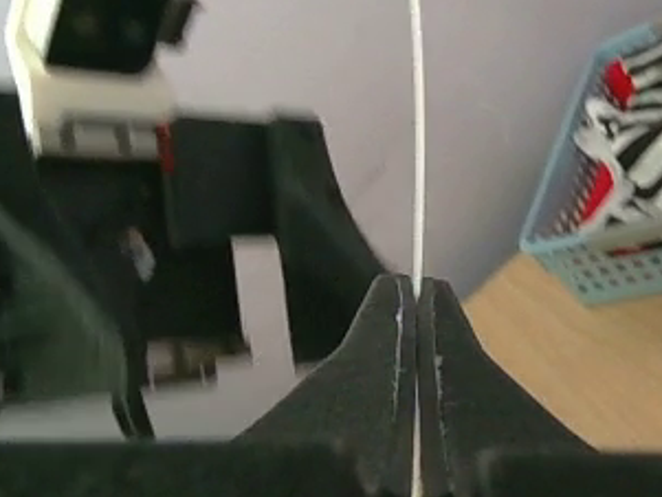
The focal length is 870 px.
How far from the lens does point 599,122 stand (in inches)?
29.00

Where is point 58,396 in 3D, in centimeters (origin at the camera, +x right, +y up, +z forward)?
(-6.9, -3.7, 23.3)

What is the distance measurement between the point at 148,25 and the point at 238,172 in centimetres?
6.2

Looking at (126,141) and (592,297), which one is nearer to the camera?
(126,141)

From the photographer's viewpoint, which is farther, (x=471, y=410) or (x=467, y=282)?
(x=467, y=282)

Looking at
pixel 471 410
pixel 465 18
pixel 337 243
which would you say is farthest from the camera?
pixel 465 18

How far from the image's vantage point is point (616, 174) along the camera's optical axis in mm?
674

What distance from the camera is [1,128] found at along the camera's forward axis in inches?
10.73

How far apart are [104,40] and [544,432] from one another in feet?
0.872

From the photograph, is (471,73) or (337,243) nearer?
(337,243)

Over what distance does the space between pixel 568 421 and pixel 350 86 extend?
14.20 inches

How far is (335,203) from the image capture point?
0.320 meters

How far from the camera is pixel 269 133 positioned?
1.115ft

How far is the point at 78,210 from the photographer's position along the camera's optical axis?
1.014 ft

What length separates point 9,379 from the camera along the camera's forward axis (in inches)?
10.06

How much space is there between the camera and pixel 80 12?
298 millimetres

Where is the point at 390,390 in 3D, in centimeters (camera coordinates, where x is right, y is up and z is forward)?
(0.7, -1.5, 9.4)

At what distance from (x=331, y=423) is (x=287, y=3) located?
712 millimetres

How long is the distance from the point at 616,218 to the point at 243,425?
0.430 m

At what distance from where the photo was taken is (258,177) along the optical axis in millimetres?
338

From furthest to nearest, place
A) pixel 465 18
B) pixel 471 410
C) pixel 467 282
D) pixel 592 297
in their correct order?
1. pixel 467 282
2. pixel 465 18
3. pixel 592 297
4. pixel 471 410

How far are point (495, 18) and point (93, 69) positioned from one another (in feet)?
1.892

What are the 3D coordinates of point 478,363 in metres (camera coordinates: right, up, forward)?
(0.017, -0.013, 0.100)
